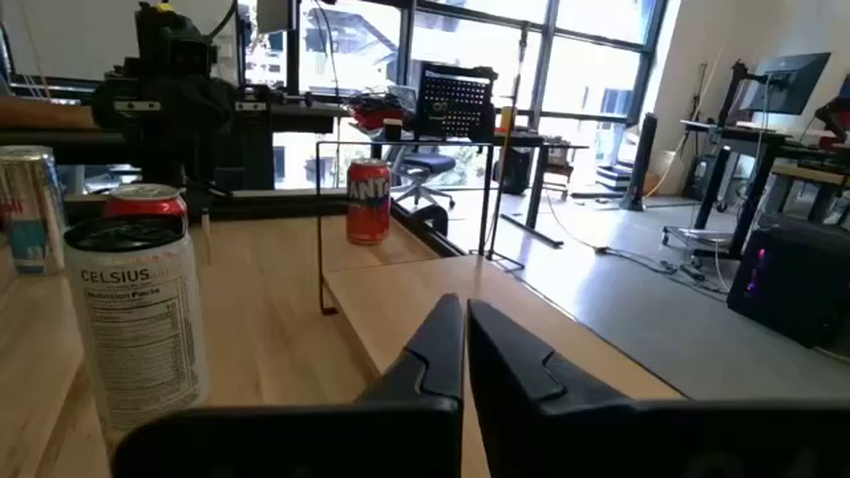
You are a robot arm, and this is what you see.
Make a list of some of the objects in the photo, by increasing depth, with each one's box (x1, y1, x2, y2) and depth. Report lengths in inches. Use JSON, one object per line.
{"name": "white Celsius can", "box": [64, 215, 209, 439], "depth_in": 8.7}
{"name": "silver blue can", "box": [0, 146, 65, 275], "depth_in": 17.6}
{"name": "red soda can", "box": [347, 159, 390, 244], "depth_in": 24.7}
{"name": "black computer tower", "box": [726, 215, 850, 347], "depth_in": 88.8}
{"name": "office chair", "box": [393, 62, 498, 207], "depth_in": 96.0}
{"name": "black computer monitor", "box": [741, 53, 831, 116], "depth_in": 103.4}
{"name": "standing desk", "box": [663, 121, 833, 260], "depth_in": 106.4}
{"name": "standing desk", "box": [482, 137, 588, 248], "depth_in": 139.7}
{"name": "black computer tower", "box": [493, 147, 533, 195], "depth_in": 159.6}

